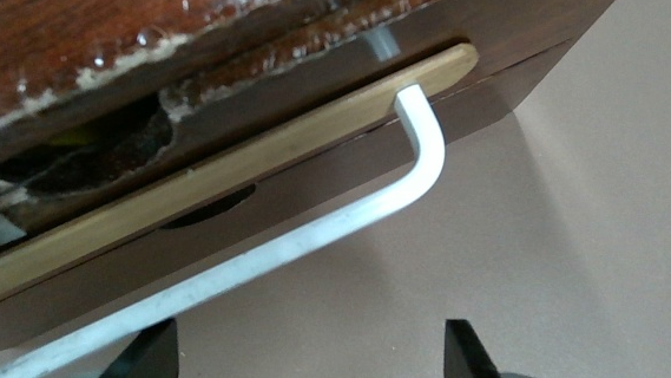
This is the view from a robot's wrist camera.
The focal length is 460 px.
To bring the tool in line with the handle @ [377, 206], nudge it right.
